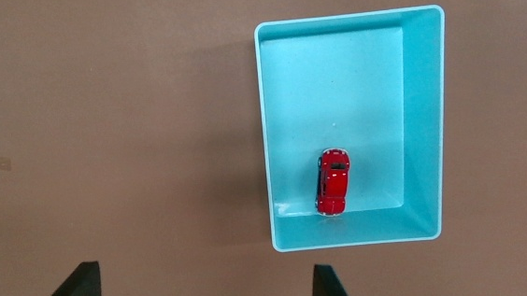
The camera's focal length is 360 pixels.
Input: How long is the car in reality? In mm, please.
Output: about 110 mm
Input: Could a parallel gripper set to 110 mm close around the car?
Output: yes
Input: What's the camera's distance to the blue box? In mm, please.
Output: about 574 mm
